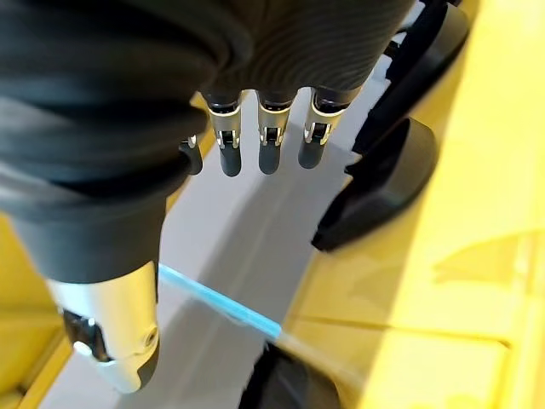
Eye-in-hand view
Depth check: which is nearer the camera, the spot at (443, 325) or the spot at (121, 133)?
spot at (121, 133)

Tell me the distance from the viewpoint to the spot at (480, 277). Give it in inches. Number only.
7.5

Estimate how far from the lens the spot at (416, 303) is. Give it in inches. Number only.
8.9

